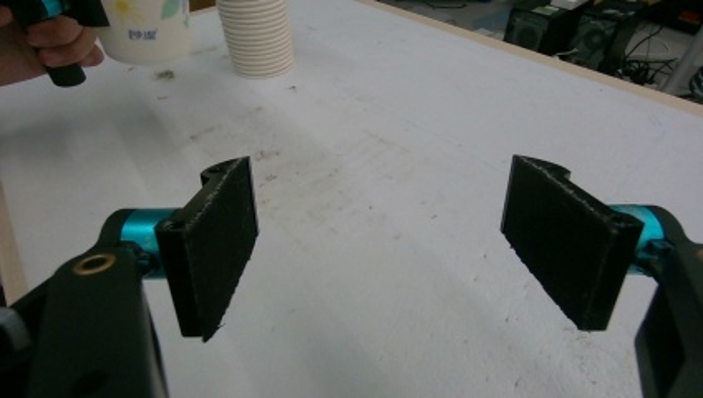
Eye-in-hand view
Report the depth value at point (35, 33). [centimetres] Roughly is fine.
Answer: 25
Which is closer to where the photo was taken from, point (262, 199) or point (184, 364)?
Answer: point (184, 364)
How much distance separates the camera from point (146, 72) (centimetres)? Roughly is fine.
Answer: 42
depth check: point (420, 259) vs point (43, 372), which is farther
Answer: point (420, 259)
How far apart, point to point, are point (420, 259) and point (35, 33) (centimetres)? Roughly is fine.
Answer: 31
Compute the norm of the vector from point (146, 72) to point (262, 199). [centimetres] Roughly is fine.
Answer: 28
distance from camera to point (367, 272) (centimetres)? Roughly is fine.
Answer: 22
